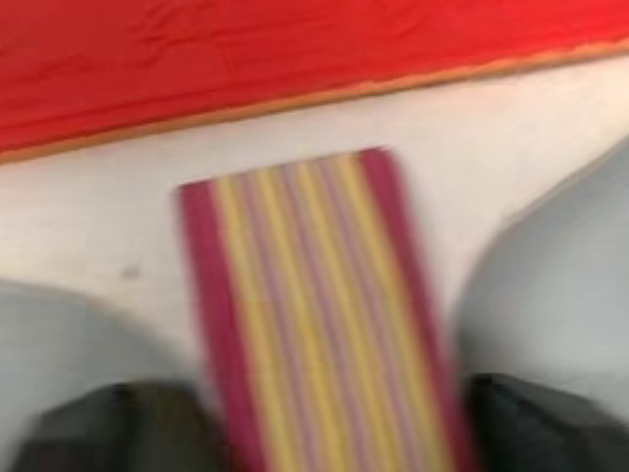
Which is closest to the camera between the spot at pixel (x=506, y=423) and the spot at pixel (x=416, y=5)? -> The spot at pixel (x=506, y=423)
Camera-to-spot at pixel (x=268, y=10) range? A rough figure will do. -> About 116 millimetres
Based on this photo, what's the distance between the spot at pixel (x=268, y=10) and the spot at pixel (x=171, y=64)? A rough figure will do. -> About 14 millimetres
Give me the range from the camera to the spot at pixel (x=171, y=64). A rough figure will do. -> About 113 millimetres
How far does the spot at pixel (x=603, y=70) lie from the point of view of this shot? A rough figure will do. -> About 120 millimetres
